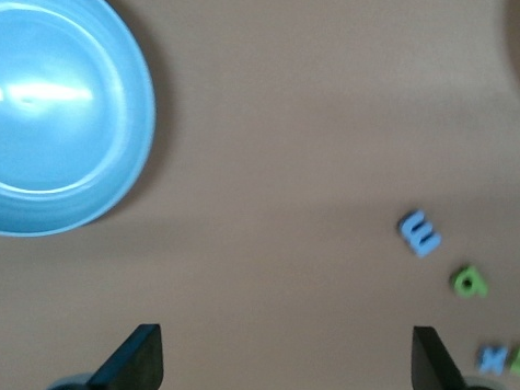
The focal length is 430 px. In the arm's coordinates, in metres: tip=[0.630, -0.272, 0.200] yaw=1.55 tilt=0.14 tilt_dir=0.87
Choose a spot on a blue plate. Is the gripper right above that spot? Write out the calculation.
Blue plate: at (58, 95)
Where the gripper would land: (276, 221)
Error right in the image ≈ -0.162 m
Error up in the image ≈ 0.108 m
Image right, in the arm's axes = (cos(yaw), sin(yaw)) = (cos(1.55), sin(1.55)) = (0.021, 1.000)
Image up, in the arm's axes = (-sin(yaw), cos(yaw)) = (-1.000, 0.021)
Move = error right · image right + error up · image up = -0.162 · (0.021, 1.000) + 0.108 · (-1.000, 0.021) = (-0.111, -0.160) m
Target = tip + move = (0.630, -0.272) + (-0.111, -0.160) = (0.519, -0.432) m
Distance to move = √((-0.111)² + (-0.160)²) = 0.195 m
Lined up (within 0.02 m)? 0.195 ≥ 0.02, so no
